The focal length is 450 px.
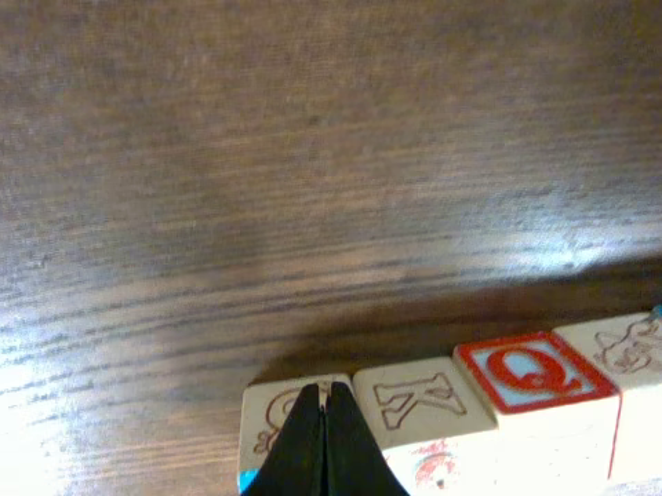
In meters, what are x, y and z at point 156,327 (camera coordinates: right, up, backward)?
(-0.046, -0.021, -0.117)

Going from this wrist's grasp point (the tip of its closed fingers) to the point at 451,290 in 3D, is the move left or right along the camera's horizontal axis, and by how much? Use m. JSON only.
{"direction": "right", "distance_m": 0.035}

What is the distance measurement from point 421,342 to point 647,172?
0.250ft

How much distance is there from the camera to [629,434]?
10.6 cm

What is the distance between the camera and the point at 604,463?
0.109m

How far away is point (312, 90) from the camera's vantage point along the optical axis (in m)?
0.102

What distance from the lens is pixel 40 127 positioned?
0.098 m

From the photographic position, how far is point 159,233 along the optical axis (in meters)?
0.109

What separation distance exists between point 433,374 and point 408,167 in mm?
56

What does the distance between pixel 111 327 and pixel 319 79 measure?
81 mm

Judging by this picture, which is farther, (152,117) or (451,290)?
(451,290)

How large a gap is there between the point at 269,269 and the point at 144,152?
0.134 ft

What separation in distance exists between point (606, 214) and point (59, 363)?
152mm

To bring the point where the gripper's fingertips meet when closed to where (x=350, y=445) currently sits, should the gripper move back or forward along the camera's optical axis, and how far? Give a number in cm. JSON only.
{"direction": "back", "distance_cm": 2.6}

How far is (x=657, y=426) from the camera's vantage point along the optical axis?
0.349 feet

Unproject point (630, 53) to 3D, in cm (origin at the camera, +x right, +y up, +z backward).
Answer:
(7.3, 4.7, -10.8)

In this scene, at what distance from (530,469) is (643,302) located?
0.212ft

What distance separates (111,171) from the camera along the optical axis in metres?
0.103

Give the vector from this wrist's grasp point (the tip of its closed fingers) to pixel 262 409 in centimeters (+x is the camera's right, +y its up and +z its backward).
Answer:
(-1.7, -0.8, -2.2)

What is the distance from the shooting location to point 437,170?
4.41 inches

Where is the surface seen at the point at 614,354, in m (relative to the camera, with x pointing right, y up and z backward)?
(0.073, -0.028, -0.115)

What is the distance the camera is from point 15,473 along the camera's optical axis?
0.415ft

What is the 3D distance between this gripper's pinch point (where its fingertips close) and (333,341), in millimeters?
31

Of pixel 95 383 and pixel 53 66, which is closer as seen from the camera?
pixel 53 66

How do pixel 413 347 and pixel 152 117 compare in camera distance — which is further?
pixel 413 347
